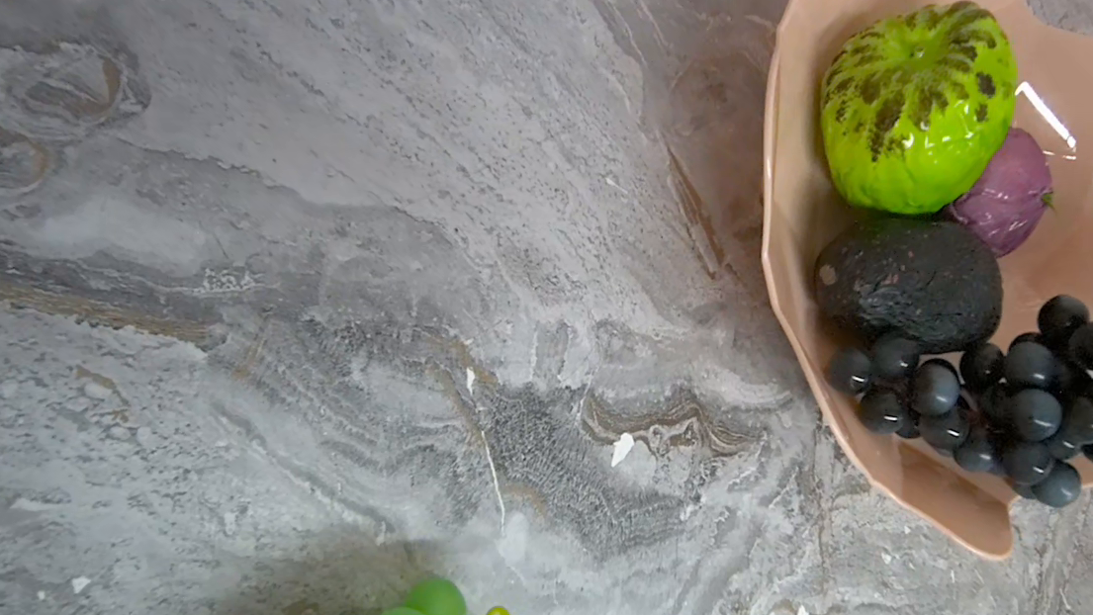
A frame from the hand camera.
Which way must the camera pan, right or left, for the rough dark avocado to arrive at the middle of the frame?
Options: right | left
right
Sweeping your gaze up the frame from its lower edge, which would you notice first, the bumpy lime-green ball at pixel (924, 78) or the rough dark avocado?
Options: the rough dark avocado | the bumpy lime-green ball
the rough dark avocado
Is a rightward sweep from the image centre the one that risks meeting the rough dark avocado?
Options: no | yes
yes
